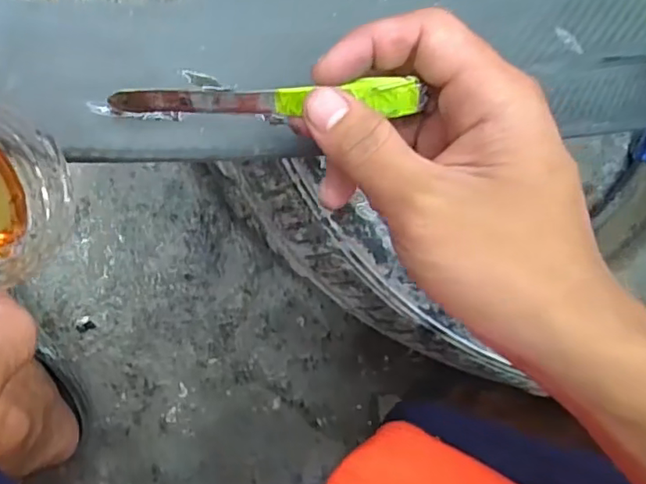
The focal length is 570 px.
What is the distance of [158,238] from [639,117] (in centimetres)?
40.7

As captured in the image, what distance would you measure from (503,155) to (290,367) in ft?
1.524

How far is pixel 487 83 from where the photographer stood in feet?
0.674

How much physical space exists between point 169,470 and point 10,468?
7.48 inches

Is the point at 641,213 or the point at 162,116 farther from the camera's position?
the point at 641,213

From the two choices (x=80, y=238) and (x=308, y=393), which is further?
(x=308, y=393)

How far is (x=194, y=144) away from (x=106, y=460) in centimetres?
44.0

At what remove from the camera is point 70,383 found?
513 millimetres

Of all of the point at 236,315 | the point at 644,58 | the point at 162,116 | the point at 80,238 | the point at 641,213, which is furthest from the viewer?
the point at 641,213

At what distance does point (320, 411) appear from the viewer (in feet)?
2.101

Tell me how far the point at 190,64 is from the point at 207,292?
0.361 m

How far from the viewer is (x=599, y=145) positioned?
0.730m

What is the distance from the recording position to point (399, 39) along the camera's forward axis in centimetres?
21.0

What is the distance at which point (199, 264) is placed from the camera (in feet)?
1.911

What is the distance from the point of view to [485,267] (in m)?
0.199

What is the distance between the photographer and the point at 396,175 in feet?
0.667

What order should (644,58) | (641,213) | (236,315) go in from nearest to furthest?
(644,58) → (236,315) → (641,213)

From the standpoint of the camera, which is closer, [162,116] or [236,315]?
[162,116]

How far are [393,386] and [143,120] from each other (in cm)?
49.3

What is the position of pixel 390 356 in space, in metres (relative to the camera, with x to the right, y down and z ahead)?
(0.068, 0.126, 0.672)

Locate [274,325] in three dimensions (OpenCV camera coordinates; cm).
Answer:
(-5.7, 8.9, 61.8)

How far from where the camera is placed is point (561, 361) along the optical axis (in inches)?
8.49

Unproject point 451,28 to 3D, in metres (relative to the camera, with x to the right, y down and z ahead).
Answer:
(0.043, -0.075, 0.208)
